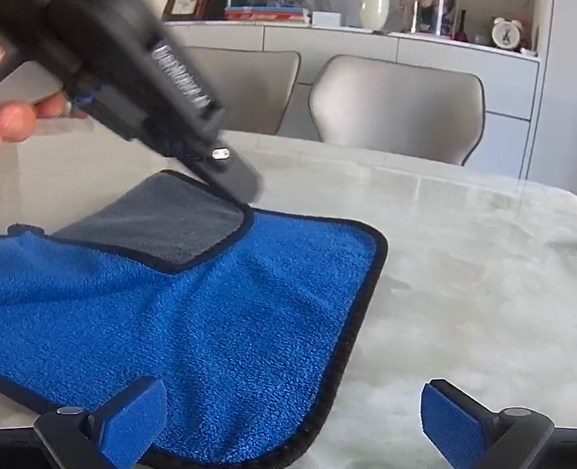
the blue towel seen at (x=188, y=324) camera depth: 26.8 cm
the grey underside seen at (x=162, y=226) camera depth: 37.6 cm
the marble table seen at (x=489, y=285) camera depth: 34.7 cm
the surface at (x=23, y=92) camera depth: 18.2 cm
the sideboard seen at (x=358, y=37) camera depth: 137.1 cm
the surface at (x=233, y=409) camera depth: 20.9 cm
